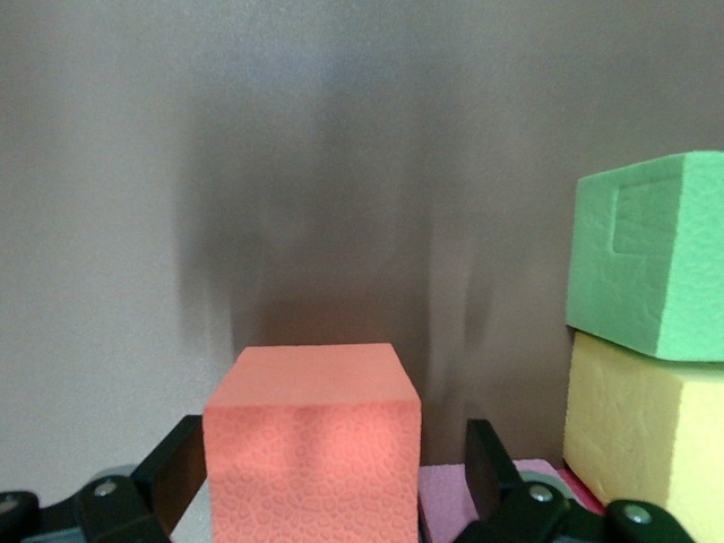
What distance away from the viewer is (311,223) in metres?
0.172

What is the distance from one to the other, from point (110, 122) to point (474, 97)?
0.456 feet

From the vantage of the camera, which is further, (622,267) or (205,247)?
(205,247)

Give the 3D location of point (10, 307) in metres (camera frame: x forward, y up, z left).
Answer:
(0.169, -0.012, 0.138)

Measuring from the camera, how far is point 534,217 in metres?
0.177

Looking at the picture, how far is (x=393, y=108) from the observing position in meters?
0.169

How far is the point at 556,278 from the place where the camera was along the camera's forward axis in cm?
18.0

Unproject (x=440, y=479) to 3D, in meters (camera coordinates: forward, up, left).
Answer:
(0.177, -0.082, -0.031)

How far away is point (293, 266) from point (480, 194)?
3.13 inches

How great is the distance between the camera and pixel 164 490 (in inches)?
4.66

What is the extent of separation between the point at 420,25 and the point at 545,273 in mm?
109

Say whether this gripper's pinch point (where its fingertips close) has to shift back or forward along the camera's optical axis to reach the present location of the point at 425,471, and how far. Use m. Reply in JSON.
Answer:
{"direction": "forward", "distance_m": 0.021}

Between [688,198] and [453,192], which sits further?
[453,192]

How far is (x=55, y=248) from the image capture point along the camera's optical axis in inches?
6.60

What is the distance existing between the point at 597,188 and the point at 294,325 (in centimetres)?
12.7

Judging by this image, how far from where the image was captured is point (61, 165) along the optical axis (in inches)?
6.46

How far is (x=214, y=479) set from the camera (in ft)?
0.387

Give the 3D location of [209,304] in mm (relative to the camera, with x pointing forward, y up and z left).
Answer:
(174, -11, 62)

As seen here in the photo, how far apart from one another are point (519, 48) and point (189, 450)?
0.186m

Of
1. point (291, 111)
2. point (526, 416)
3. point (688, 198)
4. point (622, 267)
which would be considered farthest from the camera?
point (526, 416)

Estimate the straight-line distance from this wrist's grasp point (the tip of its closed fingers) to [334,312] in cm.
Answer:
4.9

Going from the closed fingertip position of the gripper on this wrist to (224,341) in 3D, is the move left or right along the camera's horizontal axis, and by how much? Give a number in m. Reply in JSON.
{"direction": "left", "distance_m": 0.046}

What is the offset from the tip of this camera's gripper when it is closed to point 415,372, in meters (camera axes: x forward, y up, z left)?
(0.018, 0.022, -0.031)

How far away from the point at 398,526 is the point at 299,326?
0.082 metres

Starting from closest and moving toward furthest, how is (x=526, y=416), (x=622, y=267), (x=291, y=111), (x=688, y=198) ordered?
(x=688, y=198), (x=622, y=267), (x=291, y=111), (x=526, y=416)

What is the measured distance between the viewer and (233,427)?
0.382 ft
